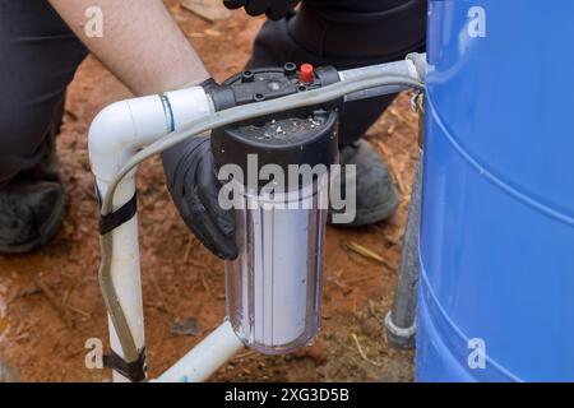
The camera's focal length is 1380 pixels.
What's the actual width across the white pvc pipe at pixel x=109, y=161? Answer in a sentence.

The white pvc pipe at pixel x=109, y=161 is roughly 4.0 cm across.

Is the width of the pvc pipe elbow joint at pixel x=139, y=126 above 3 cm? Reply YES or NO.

YES

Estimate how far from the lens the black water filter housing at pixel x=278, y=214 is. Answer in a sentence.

From where the picture was taken, the black water filter housing at pixel x=278, y=214 is about 142.6 cm away.

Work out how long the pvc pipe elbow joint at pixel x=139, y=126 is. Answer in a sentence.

Tip to tip, the pvc pipe elbow joint at pixel x=139, y=126 measures about 13.4 cm.

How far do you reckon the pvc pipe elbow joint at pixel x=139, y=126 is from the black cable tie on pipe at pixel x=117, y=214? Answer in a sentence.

The pvc pipe elbow joint at pixel x=139, y=126 and the black cable tie on pipe at pixel x=117, y=214 are 11.7 cm apart.

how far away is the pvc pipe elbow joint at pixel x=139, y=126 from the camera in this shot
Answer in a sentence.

The depth of the pvc pipe elbow joint at pixel x=139, y=126 is 141.7 cm.

